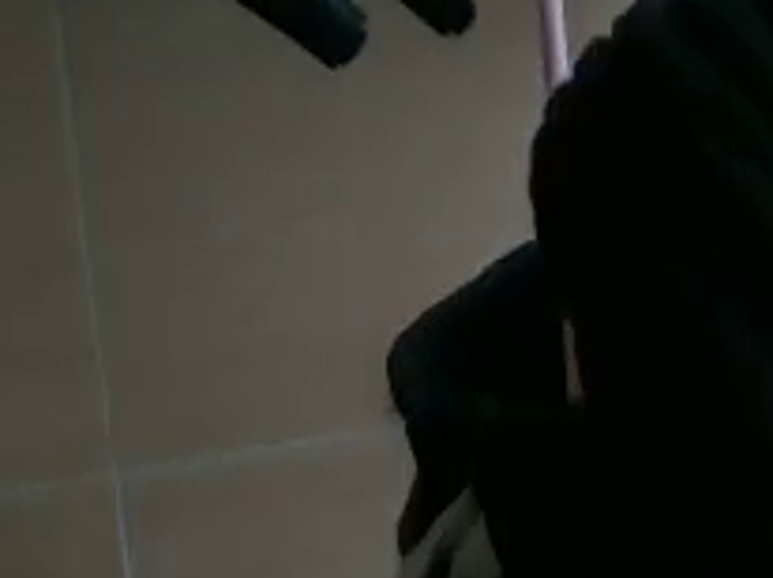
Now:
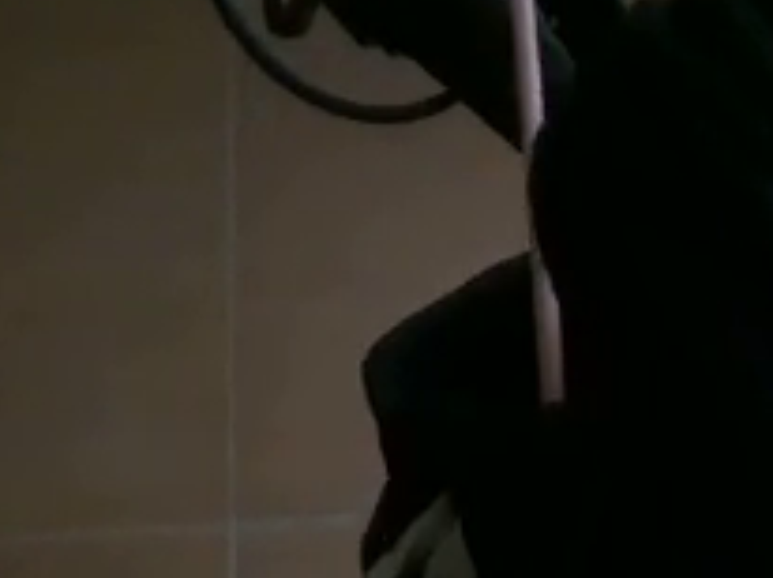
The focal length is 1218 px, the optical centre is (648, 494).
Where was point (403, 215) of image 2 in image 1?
[256, 135]
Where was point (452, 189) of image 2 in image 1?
[304, 102]
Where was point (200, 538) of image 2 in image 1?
[83, 492]
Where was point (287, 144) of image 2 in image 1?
[123, 71]
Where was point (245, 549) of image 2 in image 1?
[132, 498]
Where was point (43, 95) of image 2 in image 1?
out of view
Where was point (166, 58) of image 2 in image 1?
out of view
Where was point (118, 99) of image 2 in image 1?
out of view
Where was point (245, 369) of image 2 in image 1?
[108, 312]
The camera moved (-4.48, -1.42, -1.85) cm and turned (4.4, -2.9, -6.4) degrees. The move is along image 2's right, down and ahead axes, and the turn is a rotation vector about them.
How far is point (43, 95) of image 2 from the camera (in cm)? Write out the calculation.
Match in image 1: out of view, so can't triangulate
Estimated depth ≈ 148.1 cm
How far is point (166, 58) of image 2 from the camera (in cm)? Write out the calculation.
Match in image 1: out of view, so can't triangulate
Estimated depth ≈ 154.0 cm
